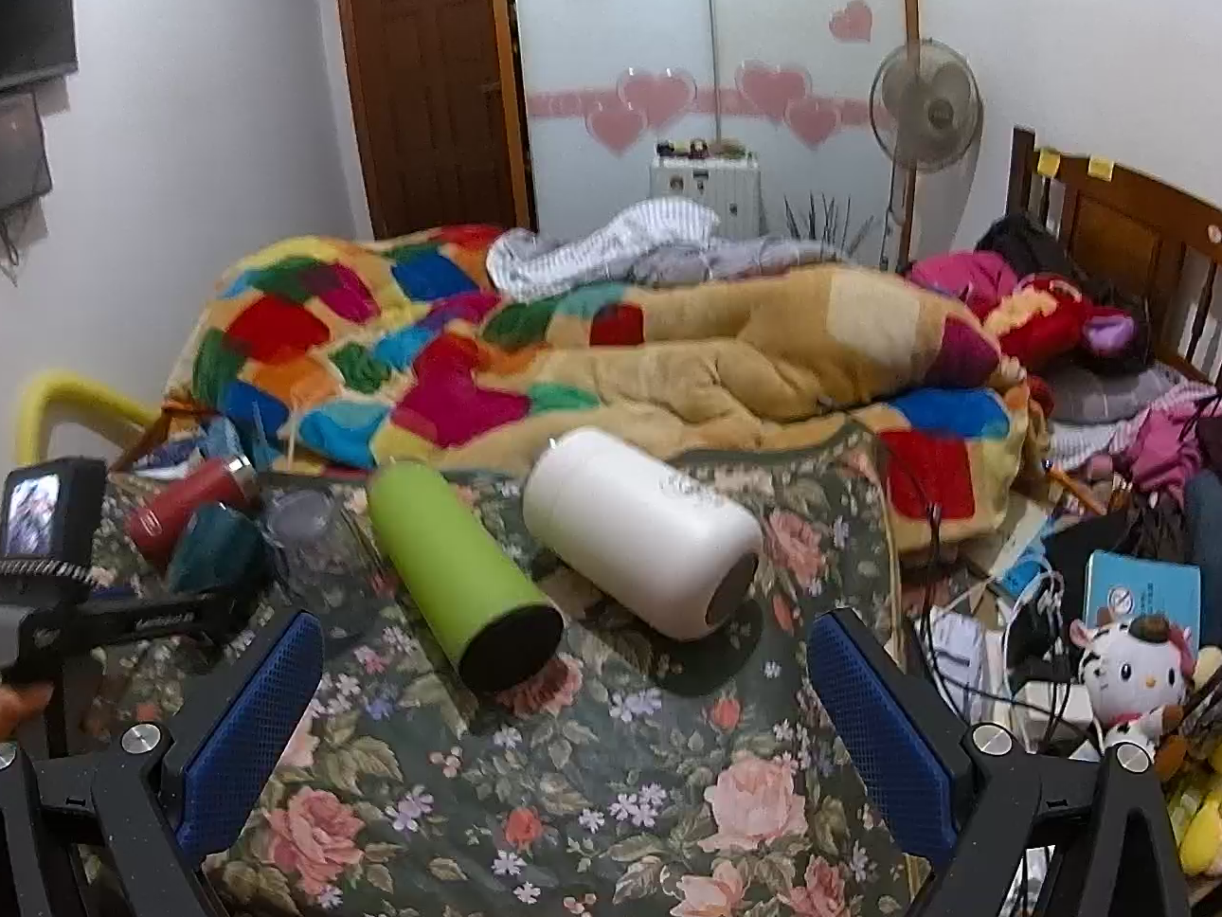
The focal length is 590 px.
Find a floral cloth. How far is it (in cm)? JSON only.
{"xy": [643, 850], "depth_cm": 23.3}
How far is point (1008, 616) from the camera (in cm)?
50.4
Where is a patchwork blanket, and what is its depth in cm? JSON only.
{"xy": [349, 353], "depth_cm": 86.7}
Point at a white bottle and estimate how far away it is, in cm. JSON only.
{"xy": [674, 550], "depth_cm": 29.1}
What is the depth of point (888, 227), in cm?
167.9
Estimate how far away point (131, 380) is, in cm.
135.6
